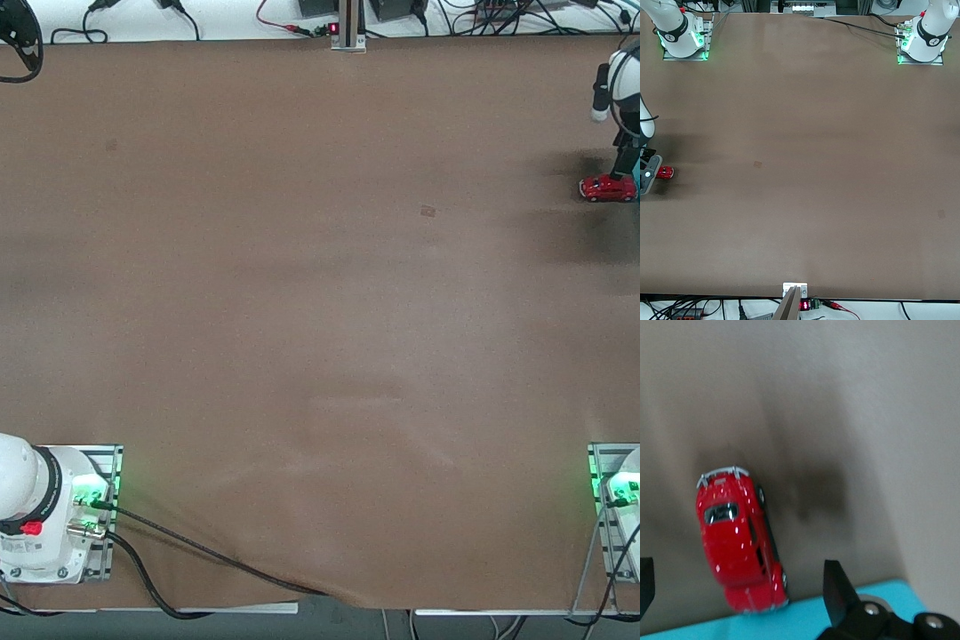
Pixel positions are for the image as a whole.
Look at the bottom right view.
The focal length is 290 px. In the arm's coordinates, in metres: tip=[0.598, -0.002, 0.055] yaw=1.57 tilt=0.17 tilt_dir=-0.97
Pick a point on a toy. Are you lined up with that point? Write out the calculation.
Toy: pixel (739, 543)
Spot straight below the gripper: (749, 546)
Offset right in the image ≈ -0.006 m
Offset up in the image ≈ 0.001 m
Image right, in the arm's axes = (cos(yaw), sin(yaw)) = (cos(1.57), sin(1.57)) = (0.001, 1.000)
Image up, in the arm's axes = (-sin(yaw), cos(yaw)) = (-1.000, 0.001)
Move = offset right × image right + offset up × image up = -0.006 × (0.001, 1.000) + 0.001 × (-1.000, 0.001) = (-0.001, -0.006) m
Target = tip + move = (0.598, -0.002) + (-0.001, -0.006) = (0.597, -0.008) m
Length of the move = √((-0.001)² + (-0.006)²) = 0.006 m
Lined up (within 0.02 m)? 0.006 < 0.02, so yes
